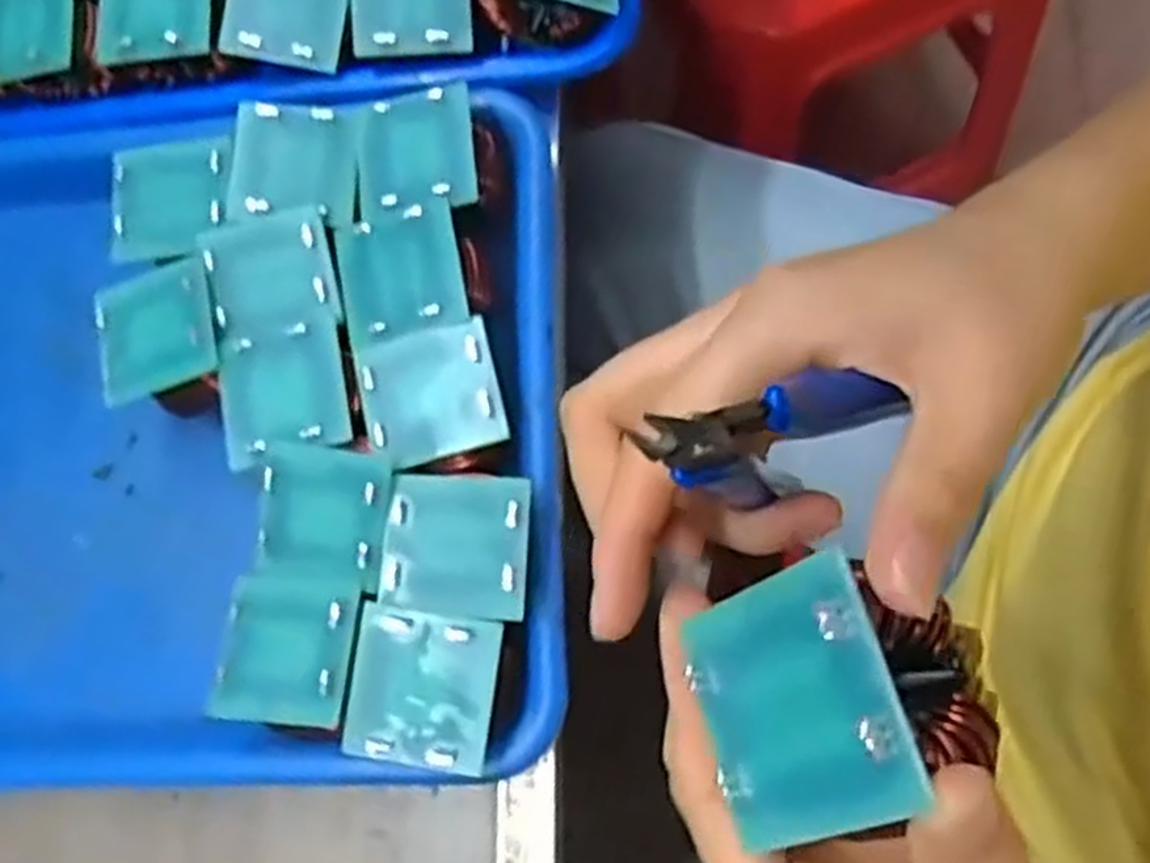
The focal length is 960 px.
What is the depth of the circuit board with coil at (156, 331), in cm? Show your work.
Edges: (98, 348), (213, 313)
True span ≈ 4.4 cm
Apparent span = √((213 − 98)² + (348 − 313)²) = 120 px
Distance = focal length × true span ÷ apparent span = 960 × 4.4 ÷ 120 = 35.2 cm
